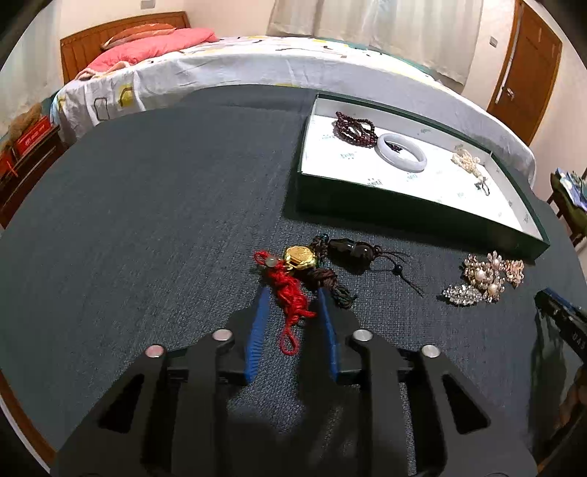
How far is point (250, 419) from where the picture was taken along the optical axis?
0.279ft

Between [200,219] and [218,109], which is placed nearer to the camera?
[200,219]

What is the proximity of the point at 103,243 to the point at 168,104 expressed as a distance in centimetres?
58.1

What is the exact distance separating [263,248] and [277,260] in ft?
0.07

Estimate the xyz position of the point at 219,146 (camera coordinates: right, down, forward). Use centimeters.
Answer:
(-8.1, -9.9, 22.5)

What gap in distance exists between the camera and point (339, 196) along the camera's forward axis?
154 mm

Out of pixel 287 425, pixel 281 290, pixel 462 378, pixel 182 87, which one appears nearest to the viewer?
pixel 462 378

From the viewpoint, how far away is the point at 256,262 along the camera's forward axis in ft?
0.47

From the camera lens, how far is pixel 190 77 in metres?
0.46

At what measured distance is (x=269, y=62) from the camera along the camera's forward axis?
1.416 ft

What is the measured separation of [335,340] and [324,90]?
54.0 cm

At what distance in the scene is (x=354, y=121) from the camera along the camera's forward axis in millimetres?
274

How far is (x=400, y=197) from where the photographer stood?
0.14 metres

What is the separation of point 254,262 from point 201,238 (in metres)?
0.04

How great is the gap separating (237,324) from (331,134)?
0.816 ft

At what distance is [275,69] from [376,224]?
0.49 meters

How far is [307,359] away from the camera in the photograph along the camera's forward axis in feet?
0.36

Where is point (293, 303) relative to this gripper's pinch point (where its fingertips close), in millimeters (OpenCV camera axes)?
(0, 2, -9)

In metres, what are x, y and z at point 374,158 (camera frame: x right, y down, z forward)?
(0.090, -0.089, 0.234)

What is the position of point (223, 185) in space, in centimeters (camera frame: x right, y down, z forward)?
(-6.1, -4.4, 18.6)

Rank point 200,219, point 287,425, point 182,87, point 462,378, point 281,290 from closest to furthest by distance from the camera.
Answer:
point 462,378, point 287,425, point 281,290, point 200,219, point 182,87

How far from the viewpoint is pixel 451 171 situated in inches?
9.76

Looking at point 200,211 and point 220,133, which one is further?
point 220,133

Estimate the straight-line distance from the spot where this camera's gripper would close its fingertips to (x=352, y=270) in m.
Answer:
0.04

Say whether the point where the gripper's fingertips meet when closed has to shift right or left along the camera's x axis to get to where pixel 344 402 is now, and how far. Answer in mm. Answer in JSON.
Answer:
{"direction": "right", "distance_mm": 27}

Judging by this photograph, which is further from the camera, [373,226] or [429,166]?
[429,166]

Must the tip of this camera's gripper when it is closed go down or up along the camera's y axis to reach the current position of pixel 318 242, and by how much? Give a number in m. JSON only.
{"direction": "up", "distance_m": 0.031}
